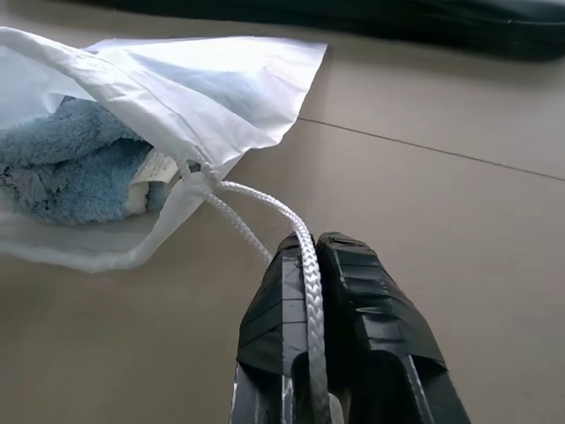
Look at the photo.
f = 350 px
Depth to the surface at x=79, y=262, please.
16.3 cm
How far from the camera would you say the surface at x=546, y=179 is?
19.6 cm
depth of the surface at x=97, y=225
17.2 cm
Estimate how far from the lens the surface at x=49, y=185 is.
16.4 cm
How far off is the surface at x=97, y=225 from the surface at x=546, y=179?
24.4 cm
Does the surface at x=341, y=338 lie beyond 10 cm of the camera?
no
